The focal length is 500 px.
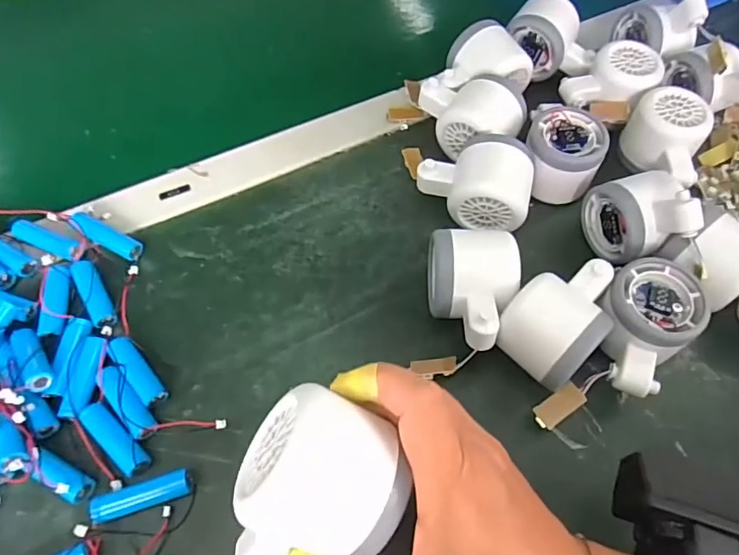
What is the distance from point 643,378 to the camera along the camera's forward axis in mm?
288

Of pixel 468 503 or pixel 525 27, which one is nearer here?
pixel 468 503

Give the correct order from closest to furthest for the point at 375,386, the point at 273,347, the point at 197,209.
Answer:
the point at 375,386
the point at 273,347
the point at 197,209

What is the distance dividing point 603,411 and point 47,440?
341 mm

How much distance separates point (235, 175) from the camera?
16.21 inches

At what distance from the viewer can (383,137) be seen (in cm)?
43.1

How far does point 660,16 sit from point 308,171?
1.105 feet

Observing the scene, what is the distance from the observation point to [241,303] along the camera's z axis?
1.177 ft

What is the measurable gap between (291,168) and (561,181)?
0.709 feet

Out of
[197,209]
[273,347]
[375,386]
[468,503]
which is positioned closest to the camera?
[468,503]

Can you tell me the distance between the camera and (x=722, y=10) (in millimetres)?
508

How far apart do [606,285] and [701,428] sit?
111mm

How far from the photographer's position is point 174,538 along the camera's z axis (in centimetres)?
29.1

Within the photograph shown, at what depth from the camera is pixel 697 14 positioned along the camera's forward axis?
393mm

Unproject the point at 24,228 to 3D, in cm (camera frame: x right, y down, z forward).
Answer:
(-23.6, -3.4, 37.0)

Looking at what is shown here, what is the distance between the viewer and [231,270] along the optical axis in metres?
0.372

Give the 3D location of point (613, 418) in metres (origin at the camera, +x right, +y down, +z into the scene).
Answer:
(0.158, 0.092, 0.311)

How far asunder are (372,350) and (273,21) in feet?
2.287

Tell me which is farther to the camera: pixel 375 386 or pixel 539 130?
pixel 539 130

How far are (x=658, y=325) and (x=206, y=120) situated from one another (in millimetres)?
790

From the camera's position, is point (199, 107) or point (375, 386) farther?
point (199, 107)

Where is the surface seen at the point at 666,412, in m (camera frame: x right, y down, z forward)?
(0.193, 0.088, 0.307)

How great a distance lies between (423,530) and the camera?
0.190 metres
